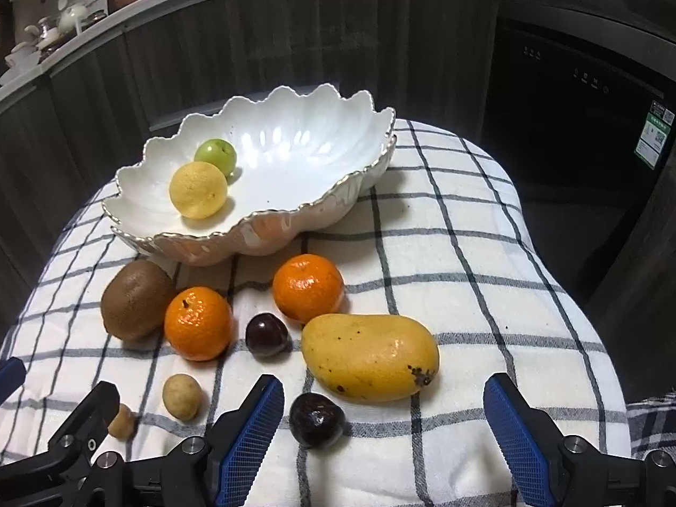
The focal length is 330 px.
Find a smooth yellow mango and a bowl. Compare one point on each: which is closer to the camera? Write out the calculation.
Smooth yellow mango: at (361, 356), depth ≈ 15.9 cm
Bowl: at (308, 152), depth ≈ 34.7 cm
Depths: 15.9 < 34.7
Closer: smooth yellow mango
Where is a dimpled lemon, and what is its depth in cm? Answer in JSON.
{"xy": [198, 186], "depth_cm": 24.1}
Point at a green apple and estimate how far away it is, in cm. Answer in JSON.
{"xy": [216, 152], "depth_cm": 28.7}
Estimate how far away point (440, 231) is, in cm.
27.2
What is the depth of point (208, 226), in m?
0.270
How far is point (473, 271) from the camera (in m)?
0.242
